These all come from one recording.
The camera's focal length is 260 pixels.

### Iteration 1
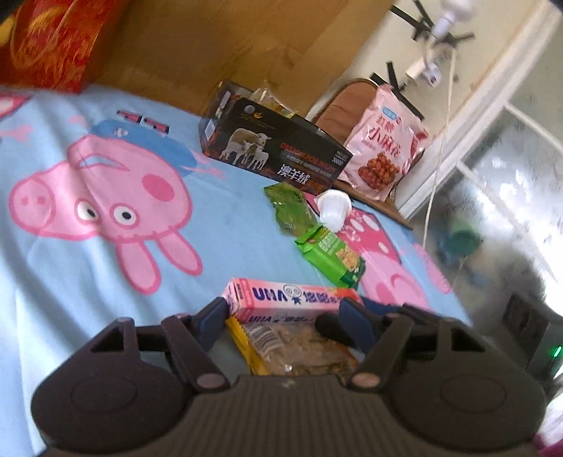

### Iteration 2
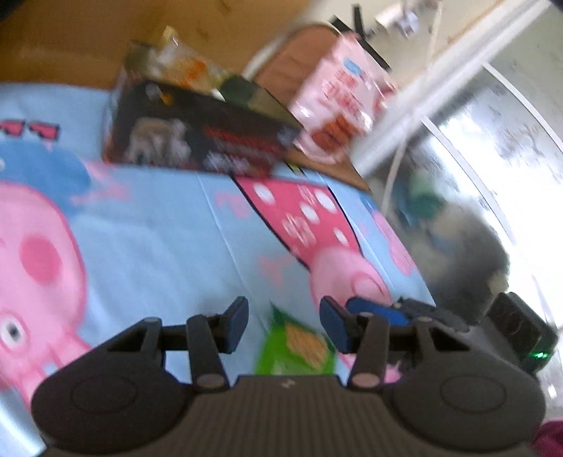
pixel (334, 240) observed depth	33.1 cm
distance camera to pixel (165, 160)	20.6 cm
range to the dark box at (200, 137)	20.7 cm
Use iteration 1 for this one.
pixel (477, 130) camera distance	56.6 cm
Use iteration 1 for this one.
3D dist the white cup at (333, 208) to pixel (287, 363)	21.9 cm
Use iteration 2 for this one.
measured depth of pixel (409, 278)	43.1 cm
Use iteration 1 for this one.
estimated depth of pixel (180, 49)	31.5 cm
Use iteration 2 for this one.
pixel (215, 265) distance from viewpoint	19.1 cm
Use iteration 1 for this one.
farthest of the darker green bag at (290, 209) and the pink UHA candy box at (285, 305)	the darker green bag
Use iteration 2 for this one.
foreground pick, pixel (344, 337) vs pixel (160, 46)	pixel (344, 337)
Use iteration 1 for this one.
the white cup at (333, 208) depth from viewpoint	31.2 cm
